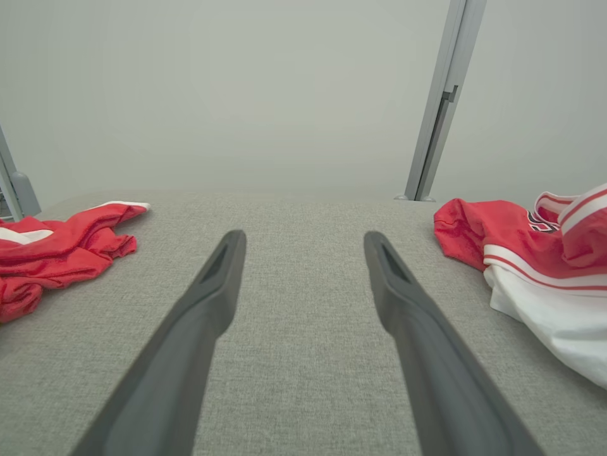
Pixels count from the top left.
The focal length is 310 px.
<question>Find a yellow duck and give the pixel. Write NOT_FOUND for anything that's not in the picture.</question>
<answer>NOT_FOUND</answer>
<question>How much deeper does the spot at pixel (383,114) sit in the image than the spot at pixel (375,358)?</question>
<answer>approximately 448 mm</answer>
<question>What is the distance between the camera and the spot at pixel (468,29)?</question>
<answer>approximately 577 mm</answer>
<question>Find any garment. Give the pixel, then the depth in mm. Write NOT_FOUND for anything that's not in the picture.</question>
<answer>(580,265), 231 mm</answer>
